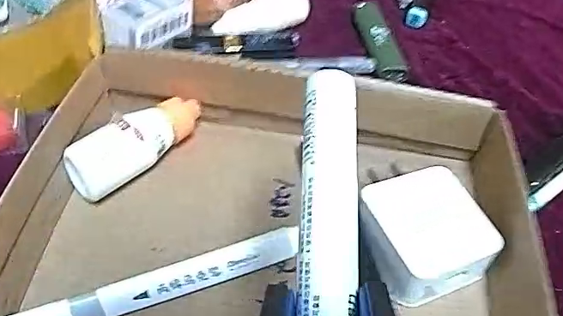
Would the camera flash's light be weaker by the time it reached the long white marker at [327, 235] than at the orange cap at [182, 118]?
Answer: No.
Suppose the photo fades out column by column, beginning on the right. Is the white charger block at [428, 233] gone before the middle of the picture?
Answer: Yes.
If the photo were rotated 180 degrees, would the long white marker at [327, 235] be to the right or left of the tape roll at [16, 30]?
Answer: Left.
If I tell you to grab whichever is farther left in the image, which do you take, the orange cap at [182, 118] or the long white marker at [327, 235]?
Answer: The orange cap.
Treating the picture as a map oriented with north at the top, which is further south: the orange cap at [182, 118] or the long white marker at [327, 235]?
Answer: The long white marker.
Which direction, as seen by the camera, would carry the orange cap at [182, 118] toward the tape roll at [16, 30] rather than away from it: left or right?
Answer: Left.
